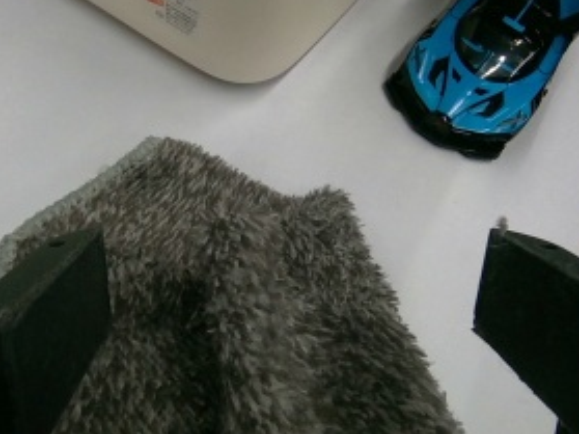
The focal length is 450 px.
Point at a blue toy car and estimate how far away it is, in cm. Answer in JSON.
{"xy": [465, 88], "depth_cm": 21.5}
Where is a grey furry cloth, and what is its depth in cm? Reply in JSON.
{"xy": [258, 370], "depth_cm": 9.8}
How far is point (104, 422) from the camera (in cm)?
10.8
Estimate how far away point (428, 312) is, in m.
0.182
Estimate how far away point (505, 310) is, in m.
0.087
